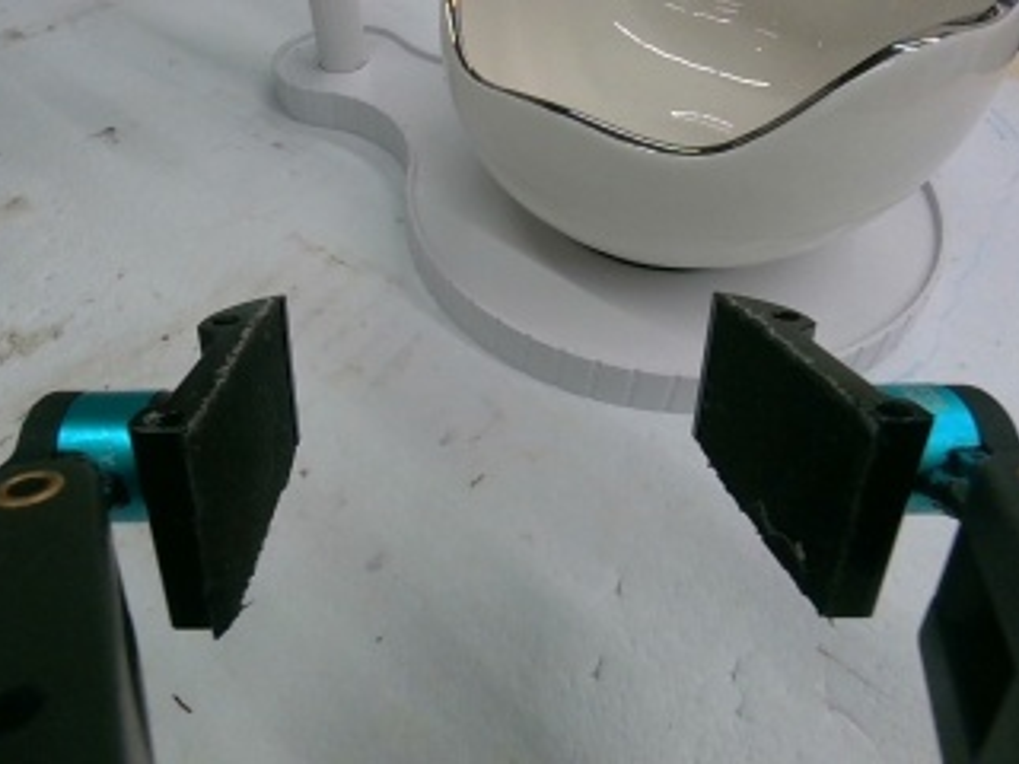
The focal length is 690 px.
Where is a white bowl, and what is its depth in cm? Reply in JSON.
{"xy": [702, 128], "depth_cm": 22.5}
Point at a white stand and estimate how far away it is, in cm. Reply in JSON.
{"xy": [593, 323], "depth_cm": 18.7}
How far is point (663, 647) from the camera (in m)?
0.14
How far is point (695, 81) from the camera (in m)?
0.23
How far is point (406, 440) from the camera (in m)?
0.18
